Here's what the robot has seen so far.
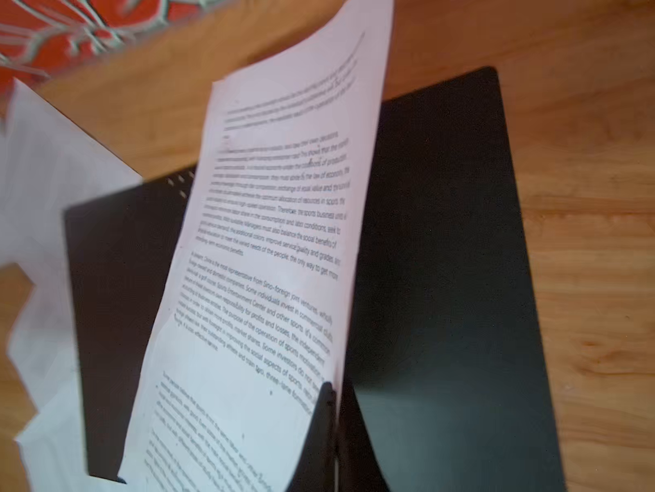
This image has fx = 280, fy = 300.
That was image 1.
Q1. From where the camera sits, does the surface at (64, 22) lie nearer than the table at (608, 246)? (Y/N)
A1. N

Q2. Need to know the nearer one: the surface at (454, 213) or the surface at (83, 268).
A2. The surface at (454, 213)

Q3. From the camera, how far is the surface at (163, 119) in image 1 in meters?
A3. 0.295 metres

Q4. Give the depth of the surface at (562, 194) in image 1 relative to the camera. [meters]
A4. 0.162 metres

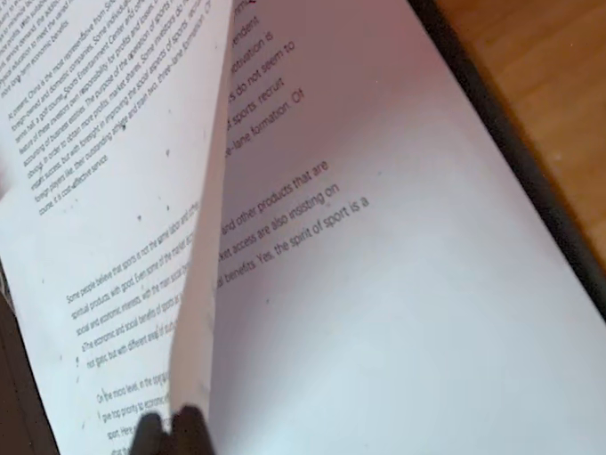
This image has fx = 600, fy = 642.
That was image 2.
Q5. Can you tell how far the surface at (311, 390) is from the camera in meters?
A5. 0.189 metres

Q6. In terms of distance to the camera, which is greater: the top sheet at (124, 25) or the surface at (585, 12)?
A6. The top sheet at (124, 25)

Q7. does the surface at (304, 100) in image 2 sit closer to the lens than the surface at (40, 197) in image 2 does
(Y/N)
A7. Y

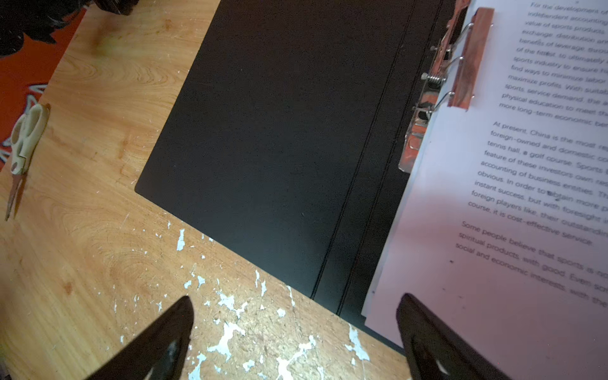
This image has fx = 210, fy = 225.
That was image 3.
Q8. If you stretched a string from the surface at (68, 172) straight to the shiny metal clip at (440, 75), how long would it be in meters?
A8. 0.476 metres

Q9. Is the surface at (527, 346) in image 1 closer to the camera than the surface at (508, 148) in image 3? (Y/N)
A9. N

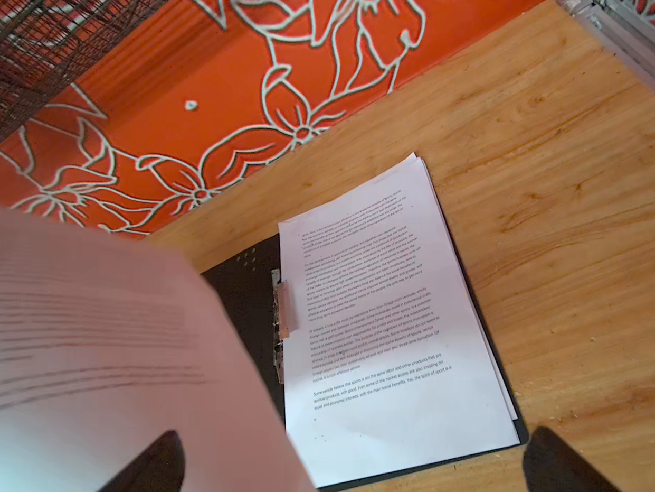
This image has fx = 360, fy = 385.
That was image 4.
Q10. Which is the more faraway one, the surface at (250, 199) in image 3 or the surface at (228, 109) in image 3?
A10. The surface at (228, 109) in image 3

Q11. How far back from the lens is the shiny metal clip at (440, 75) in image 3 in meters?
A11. 0.152 metres

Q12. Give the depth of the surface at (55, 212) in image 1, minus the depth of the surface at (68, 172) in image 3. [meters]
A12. 0.059 metres

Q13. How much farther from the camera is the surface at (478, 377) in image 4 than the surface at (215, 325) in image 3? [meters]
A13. 0.116 metres

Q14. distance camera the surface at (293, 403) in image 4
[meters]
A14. 0.378 metres

